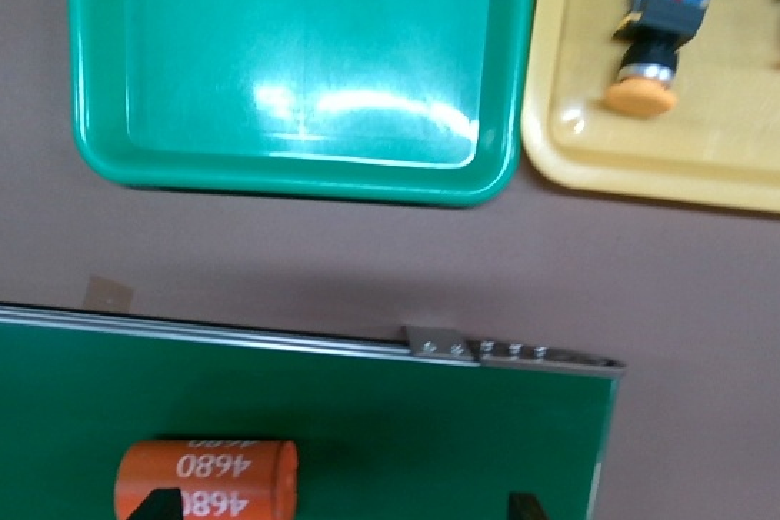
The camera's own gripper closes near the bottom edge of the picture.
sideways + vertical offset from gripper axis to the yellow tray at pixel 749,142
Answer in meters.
It's 0.232 m to the right and 0.138 m up.
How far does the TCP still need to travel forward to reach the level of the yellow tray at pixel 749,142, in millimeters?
Still 182 mm.
